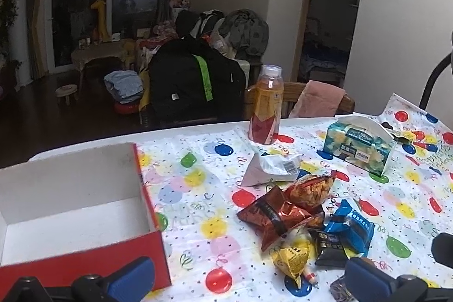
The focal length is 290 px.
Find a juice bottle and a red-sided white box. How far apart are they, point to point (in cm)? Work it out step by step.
Juice bottle: at (269, 87), depth ≈ 61.6 cm
Red-sided white box: at (66, 217), depth ≈ 42.4 cm
Difference across the image ≈ 44.5 cm
Depth difference = 61.6 - 42.4 = 19.2 cm
Straight-line distance = sqrt(difference across the image^2 + depth difference^2) = sqrt(44.5^2 + 19.2^2) = 48.5 cm
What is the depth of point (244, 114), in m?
2.102
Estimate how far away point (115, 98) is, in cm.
239.1
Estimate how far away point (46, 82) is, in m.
3.287
